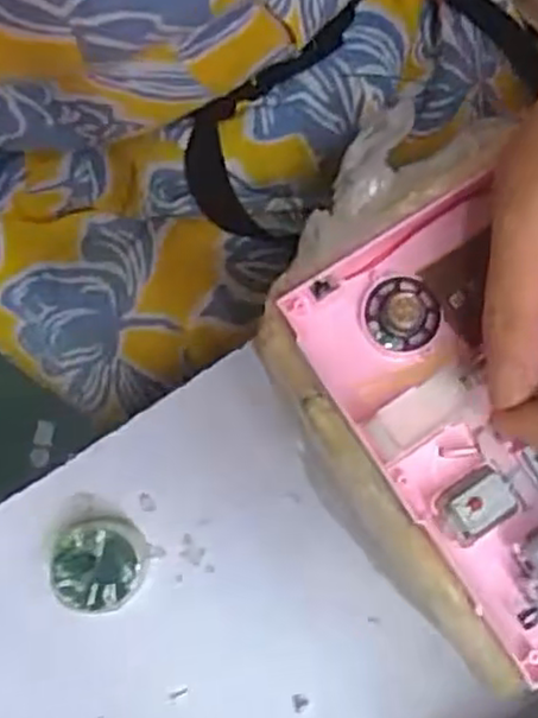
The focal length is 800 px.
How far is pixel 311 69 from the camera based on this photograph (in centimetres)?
39.5

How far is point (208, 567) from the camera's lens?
0.326m

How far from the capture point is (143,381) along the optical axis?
0.411 metres

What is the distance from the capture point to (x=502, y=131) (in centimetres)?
30.7

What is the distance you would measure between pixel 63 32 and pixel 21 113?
0.115 metres

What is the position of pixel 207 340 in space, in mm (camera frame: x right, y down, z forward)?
(-28, -10, 398)

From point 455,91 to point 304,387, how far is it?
0.212 metres

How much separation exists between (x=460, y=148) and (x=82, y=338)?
0.210m

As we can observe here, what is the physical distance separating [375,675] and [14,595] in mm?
143

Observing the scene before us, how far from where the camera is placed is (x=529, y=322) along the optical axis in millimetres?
224

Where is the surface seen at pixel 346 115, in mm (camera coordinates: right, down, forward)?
(40, -122, 399)

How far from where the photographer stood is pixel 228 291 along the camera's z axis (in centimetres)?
40.2

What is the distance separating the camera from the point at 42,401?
3.476 ft

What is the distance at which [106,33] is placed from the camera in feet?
0.835

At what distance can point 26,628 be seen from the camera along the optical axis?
32.8cm

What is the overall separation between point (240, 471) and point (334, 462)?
2.19 inches

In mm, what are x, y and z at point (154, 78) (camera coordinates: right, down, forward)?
(-45, -115, 337)

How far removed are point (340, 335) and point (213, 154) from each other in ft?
0.415
